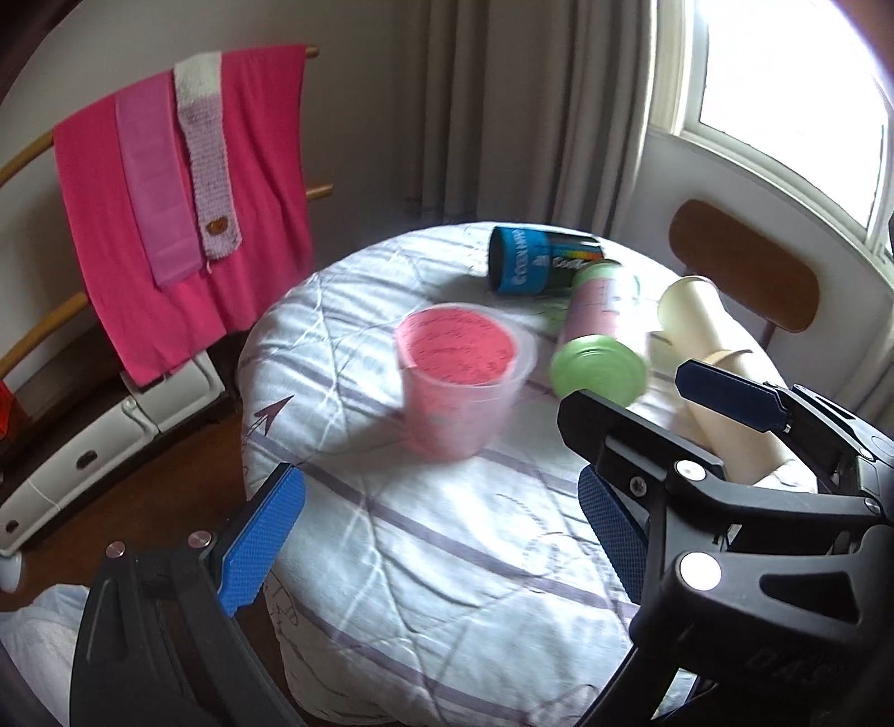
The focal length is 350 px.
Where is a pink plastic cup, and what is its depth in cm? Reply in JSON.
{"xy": [464, 362], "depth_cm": 20.0}
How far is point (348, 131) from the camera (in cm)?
104.2
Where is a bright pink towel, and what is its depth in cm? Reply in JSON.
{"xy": [156, 329], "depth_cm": 69.0}
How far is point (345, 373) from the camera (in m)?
0.238
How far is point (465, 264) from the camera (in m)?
0.363
